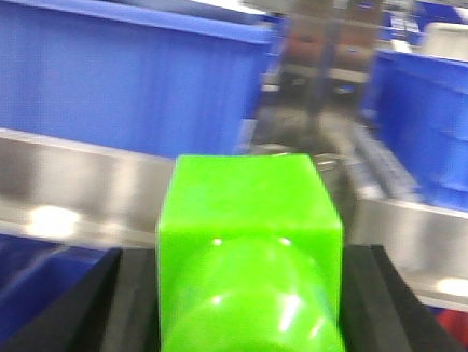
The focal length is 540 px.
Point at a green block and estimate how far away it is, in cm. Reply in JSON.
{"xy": [249, 208], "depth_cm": 9.8}
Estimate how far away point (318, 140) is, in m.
0.668
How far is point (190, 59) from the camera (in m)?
0.528
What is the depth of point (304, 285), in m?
0.088
